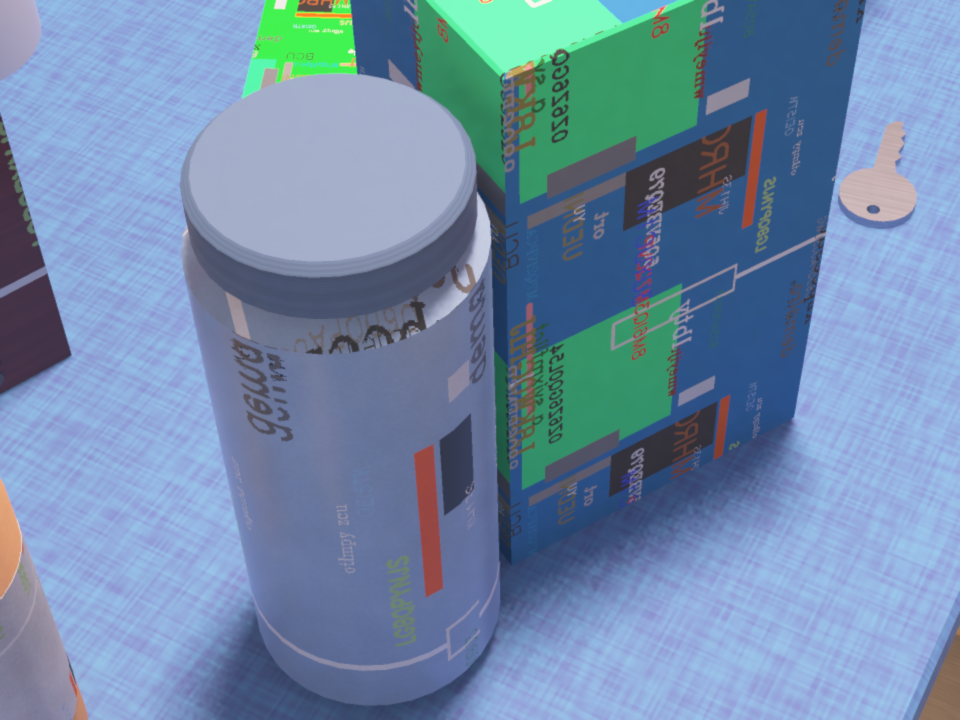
what's the real distance the key at (880, 187) to the jar at (351, 377)
[centimetres] -> 26.0
How far away does the jar at (351, 377) sit from the point where this was shot? [centimetres] -> 33.6
Compare the depth of the key at (880, 187) and the point at (498, 218). Which is farther? -> key at (880, 187)
What's the distance from my viewpoint to the point at (639, 353)? [centimetres] -> 42.5
Report the point-to-point distance between the point at (252, 173) and the point at (639, 353). [centimetres] -> 12.6
